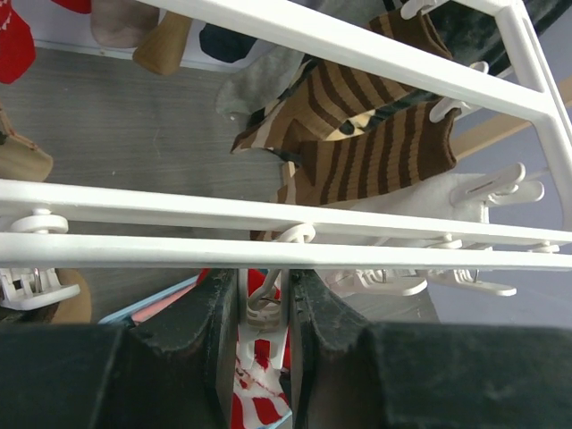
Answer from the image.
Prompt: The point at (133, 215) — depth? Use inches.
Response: Maybe 3.6 in.

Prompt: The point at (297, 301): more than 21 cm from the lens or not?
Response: no

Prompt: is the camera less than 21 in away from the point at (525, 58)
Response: yes

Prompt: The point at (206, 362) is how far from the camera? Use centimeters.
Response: 8.1 cm.

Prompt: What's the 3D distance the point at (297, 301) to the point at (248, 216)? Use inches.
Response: Around 1.0 in.

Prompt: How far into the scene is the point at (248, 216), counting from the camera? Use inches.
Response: 4.1 in or so.

